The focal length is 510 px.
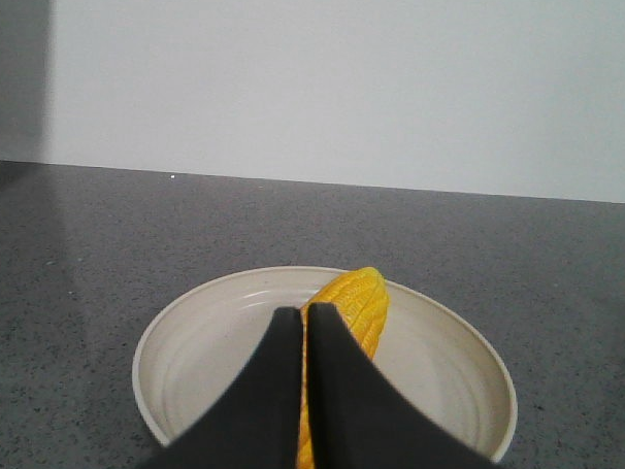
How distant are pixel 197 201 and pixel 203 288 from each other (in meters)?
0.247

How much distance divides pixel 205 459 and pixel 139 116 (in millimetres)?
593

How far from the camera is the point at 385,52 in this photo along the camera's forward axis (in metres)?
0.585

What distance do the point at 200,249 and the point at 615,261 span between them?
1.331 ft

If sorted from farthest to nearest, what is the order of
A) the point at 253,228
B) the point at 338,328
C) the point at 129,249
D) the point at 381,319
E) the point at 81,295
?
1. the point at 253,228
2. the point at 129,249
3. the point at 81,295
4. the point at 381,319
5. the point at 338,328

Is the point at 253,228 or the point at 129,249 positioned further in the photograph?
the point at 253,228

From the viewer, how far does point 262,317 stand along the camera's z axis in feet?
1.107

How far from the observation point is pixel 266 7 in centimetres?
56.0

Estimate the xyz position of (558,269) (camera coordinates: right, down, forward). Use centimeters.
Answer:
(23.0, 3.2, 48.3)

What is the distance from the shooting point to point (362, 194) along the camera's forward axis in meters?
0.641

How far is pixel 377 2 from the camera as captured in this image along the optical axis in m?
0.564

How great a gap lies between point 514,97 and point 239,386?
0.620m

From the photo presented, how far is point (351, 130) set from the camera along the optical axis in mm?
621

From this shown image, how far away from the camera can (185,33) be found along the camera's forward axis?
1.870 feet

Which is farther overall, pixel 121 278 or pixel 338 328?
pixel 121 278

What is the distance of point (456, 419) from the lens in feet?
0.889

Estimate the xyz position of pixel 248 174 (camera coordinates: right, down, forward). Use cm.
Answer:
(-8.4, -7.8, 65.8)

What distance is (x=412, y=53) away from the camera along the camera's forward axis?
58.7 centimetres

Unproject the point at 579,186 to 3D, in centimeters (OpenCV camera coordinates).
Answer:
(35.3, -6.5, 68.0)

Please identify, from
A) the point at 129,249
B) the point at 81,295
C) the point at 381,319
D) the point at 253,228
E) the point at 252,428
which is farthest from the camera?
the point at 253,228

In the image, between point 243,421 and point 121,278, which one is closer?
point 243,421

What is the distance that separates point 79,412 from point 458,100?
0.523m

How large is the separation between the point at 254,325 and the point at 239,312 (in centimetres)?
1.4
